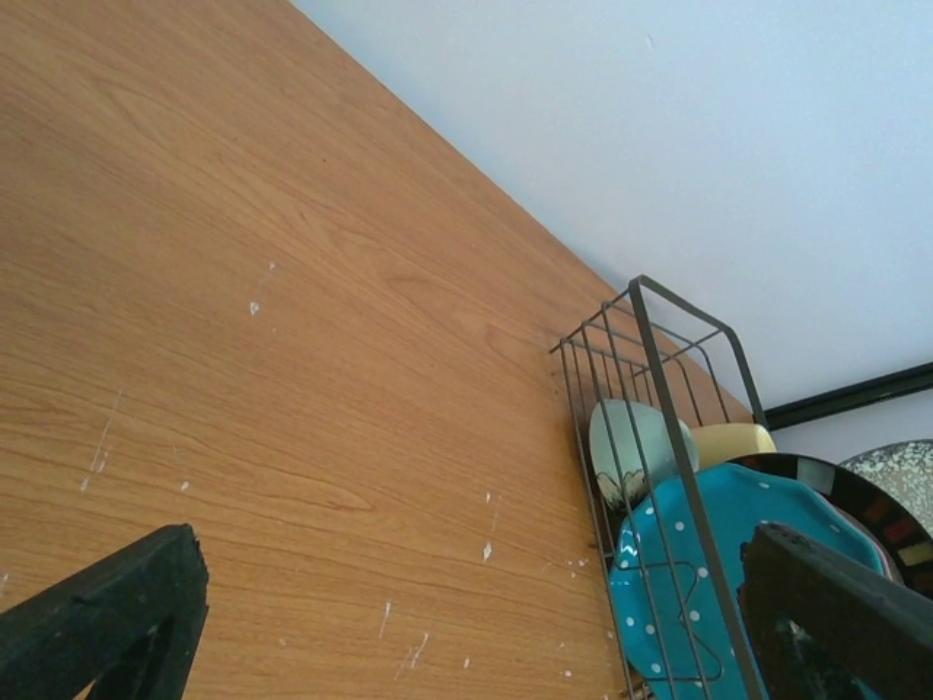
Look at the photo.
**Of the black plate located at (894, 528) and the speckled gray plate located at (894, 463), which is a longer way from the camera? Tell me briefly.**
The speckled gray plate.

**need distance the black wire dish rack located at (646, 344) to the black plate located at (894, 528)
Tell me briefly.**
Just about 0.212 m.

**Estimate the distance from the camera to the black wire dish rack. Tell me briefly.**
0.447 m, roughly.

